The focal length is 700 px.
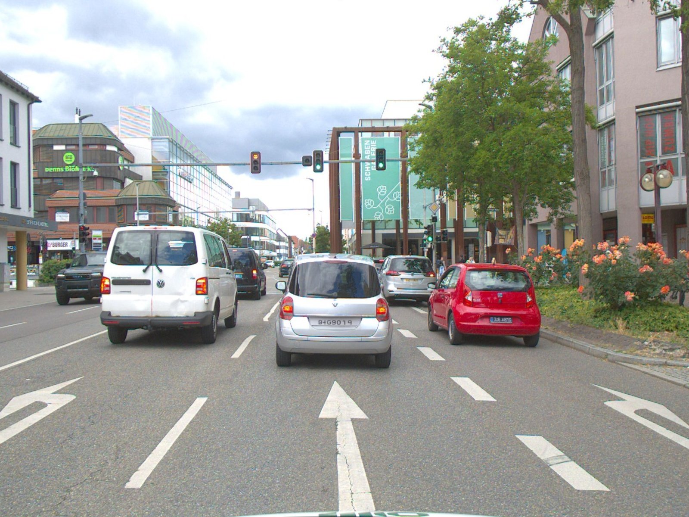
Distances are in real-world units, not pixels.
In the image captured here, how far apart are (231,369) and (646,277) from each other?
865cm

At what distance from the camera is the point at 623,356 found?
1095 cm

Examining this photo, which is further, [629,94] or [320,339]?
[629,94]

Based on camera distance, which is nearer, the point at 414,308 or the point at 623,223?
the point at 414,308

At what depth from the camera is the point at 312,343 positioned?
9.27 metres

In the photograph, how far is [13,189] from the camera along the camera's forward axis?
3751 centimetres

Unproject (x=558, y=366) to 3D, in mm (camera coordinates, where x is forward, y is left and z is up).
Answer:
(10300, -3159, -1516)

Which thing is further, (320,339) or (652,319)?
(652,319)

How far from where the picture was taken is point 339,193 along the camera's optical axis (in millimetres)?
64155

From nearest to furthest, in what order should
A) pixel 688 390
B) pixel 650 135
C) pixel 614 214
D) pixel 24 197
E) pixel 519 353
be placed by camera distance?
pixel 688 390, pixel 519 353, pixel 650 135, pixel 614 214, pixel 24 197

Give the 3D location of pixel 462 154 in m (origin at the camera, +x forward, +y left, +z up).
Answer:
(22.73, -3.86, 3.26)

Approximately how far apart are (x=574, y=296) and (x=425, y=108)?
15.1 meters

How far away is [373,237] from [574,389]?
234 ft

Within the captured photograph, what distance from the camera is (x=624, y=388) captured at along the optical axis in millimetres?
8629

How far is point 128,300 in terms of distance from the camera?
11.4m

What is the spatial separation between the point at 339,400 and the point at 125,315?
5.25 meters

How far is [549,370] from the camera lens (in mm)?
9833

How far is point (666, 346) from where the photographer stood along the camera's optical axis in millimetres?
10903

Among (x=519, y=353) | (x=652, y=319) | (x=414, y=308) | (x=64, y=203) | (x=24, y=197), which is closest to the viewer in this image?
(x=519, y=353)

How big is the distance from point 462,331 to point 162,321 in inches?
204

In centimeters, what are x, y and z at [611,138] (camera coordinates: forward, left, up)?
(3236, -1239, 530)

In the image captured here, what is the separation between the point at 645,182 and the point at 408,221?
51.5 m

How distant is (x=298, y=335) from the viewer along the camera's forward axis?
9250mm
